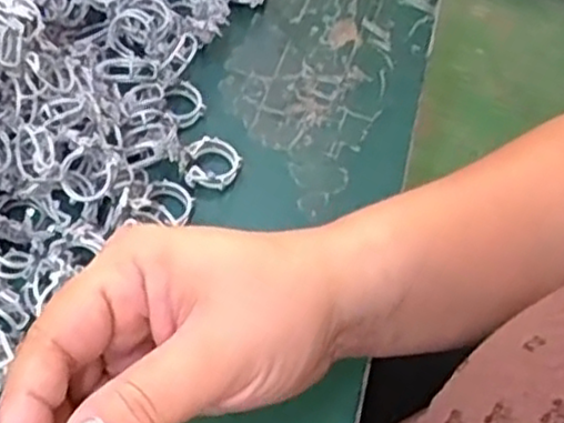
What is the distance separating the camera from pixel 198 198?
0.37 meters

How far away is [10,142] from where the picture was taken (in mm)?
335

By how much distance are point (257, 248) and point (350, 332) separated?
4.7cm

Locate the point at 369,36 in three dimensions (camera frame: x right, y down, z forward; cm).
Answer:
(4.7, -9.7, 42.6)

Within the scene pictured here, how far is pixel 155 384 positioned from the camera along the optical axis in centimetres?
21.3

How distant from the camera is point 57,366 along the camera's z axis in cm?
21.2

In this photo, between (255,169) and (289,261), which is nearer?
(289,261)

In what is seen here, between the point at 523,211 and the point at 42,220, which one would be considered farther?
the point at 42,220

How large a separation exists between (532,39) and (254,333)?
1317 mm

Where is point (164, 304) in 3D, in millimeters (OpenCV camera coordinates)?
(-36, 28, 227)

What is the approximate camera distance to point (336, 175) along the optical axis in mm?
384

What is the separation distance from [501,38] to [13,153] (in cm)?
121.0

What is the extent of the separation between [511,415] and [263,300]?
0.254ft

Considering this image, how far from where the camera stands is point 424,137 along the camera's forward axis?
1258 millimetres

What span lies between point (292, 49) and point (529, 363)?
238 mm

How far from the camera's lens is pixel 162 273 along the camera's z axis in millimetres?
225

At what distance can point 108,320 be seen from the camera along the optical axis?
22.0cm

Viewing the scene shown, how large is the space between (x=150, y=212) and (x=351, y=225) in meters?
0.11

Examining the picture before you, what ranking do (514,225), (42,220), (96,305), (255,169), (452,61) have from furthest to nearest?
1. (452,61)
2. (255,169)
3. (42,220)
4. (514,225)
5. (96,305)

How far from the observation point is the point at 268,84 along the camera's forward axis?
0.41 metres

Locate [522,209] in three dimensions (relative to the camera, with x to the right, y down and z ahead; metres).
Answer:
(0.090, -0.001, 0.300)

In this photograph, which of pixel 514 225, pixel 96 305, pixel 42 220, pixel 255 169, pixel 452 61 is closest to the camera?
pixel 96 305

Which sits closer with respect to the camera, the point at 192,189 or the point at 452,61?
the point at 192,189
